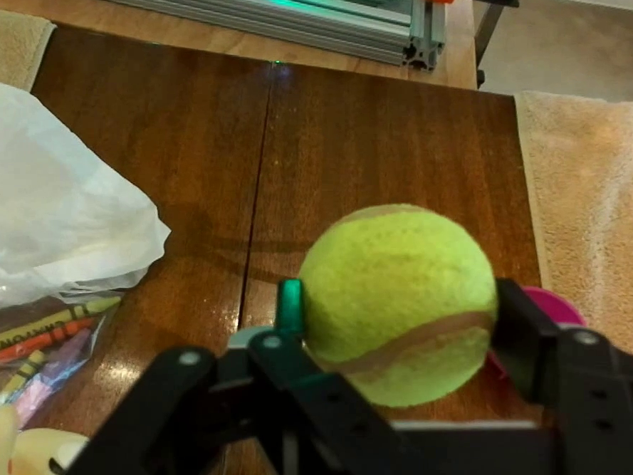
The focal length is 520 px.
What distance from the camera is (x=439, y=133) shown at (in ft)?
1.420

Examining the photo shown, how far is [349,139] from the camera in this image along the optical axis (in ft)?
1.352

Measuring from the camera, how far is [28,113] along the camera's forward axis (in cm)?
36.0

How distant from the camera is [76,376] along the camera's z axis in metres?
0.275

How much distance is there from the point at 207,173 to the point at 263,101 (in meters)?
0.089

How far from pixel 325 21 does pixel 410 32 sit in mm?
82

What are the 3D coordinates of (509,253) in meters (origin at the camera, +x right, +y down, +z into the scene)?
(0.136, 0.011, 0.372)

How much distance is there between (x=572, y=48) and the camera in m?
1.978

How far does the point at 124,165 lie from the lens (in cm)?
36.3

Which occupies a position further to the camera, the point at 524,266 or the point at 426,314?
the point at 524,266

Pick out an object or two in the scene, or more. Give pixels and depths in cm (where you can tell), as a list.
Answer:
- pink cup (555,306)
- ball (399,294): 13.7 cm

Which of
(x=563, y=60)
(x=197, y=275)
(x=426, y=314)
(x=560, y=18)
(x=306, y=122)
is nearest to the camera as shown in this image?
(x=426, y=314)

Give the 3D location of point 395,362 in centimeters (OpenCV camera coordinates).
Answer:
(2.1, 3.3, 13.9)

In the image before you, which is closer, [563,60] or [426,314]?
[426,314]

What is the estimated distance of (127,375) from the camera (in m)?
0.282

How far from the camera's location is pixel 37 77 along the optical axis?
398 mm

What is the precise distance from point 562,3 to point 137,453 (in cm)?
251.4

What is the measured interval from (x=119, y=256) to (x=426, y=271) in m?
0.225
